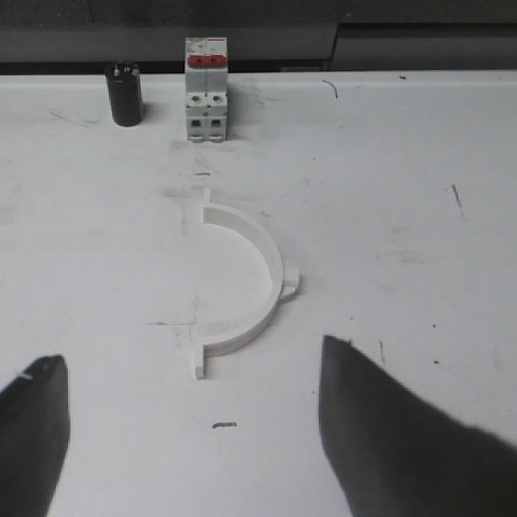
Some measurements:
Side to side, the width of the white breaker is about 3.4 cm.
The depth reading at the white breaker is 43.8 cm.
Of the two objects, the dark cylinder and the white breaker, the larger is the white breaker.
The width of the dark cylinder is 2.7 cm.
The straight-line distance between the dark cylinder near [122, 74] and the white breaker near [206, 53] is 7.5 cm.
